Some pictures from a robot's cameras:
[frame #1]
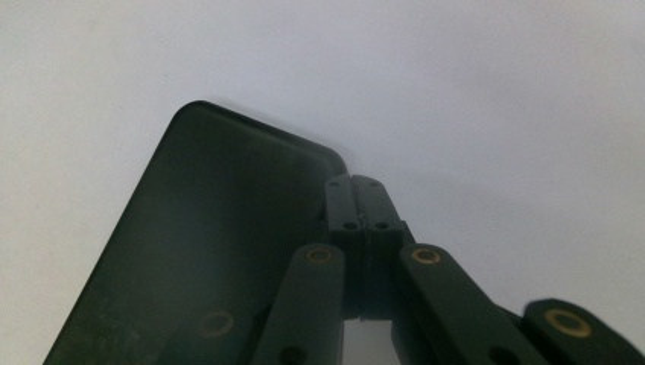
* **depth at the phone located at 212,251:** 0.124 m
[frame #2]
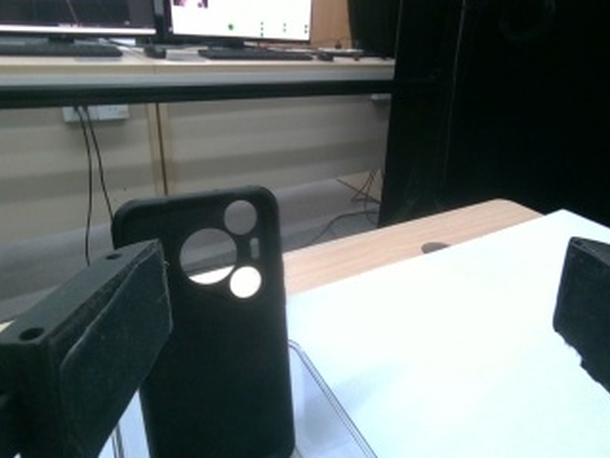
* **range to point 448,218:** 0.612 m
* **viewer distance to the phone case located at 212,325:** 0.213 m
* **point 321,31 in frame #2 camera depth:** 1.999 m
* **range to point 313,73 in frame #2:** 1.461 m
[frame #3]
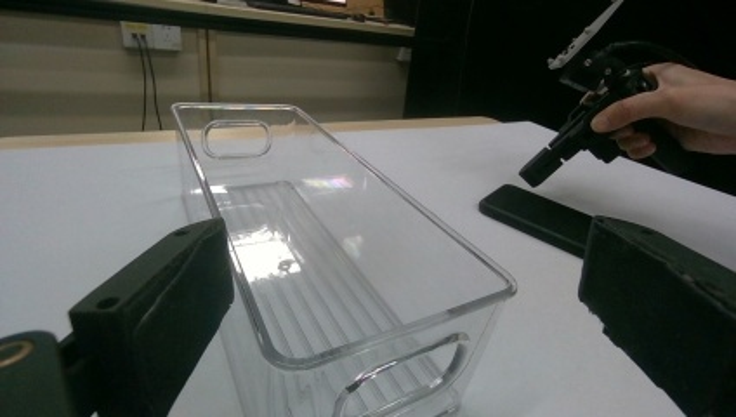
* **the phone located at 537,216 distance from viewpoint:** 0.354 m
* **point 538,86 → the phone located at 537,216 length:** 1.087 m
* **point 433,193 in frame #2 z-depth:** 1.619 m
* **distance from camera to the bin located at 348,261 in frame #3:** 0.266 m
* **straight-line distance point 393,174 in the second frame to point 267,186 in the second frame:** 0.523 m
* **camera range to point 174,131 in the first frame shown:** 0.137 m
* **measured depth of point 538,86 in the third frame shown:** 1.264 m
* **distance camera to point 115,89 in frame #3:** 1.285 m
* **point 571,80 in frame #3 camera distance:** 0.363 m
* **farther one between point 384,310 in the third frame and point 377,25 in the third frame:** point 377,25 in the third frame
